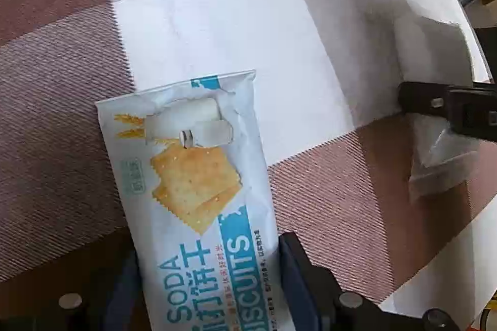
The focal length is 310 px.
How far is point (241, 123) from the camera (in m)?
0.114
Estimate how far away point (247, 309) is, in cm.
10.9
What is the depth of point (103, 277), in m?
0.090
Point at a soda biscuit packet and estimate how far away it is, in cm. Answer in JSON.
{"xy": [184, 147], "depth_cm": 11.2}
